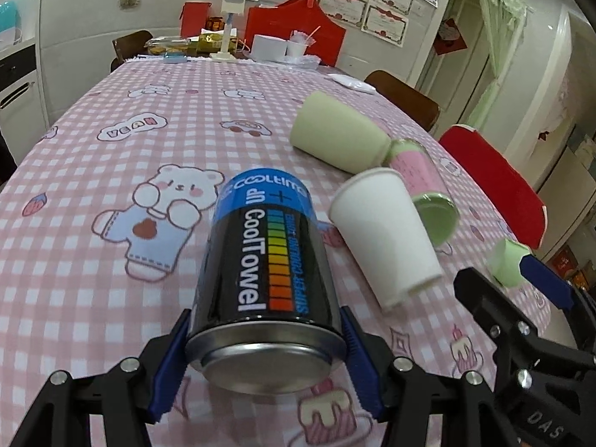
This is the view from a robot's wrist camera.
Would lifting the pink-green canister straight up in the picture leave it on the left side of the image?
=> No
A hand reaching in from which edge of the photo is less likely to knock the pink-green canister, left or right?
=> Left
